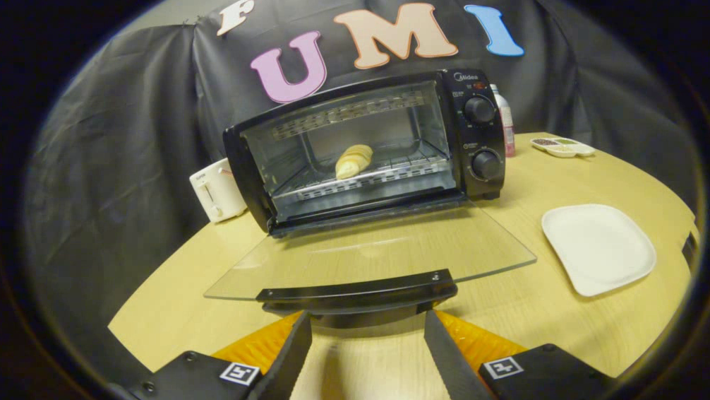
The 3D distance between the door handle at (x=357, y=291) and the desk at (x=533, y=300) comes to 6 inches.
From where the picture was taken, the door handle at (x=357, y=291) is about 5 inches away.
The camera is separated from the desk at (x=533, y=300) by 5 inches.
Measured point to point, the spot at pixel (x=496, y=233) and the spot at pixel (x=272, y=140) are 13 inches apart.
